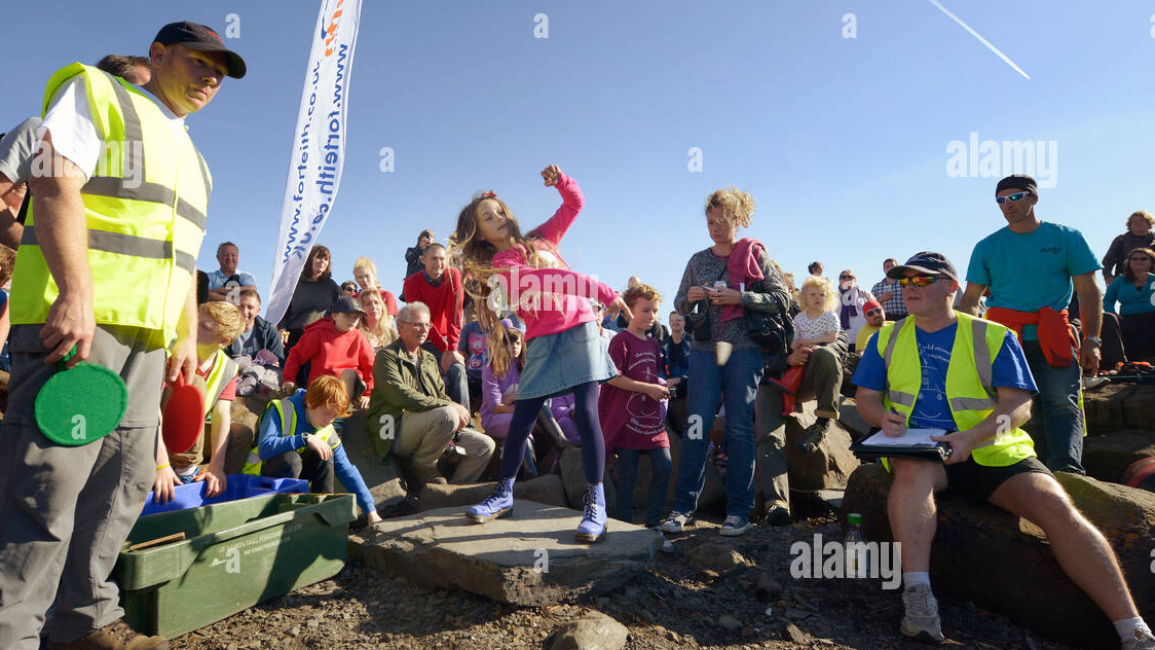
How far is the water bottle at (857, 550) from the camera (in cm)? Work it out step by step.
Endpoints: (856, 513), (855, 578)
True span ≈ 36.9 cm
Apparent span = √((856 - 855)² + (578 - 513)²) = 65 px
Focal length ≈ 640 px
Distance from the camera = focal length · true span / apparent span = 640 · 36.9 / 65 = 363.3 cm
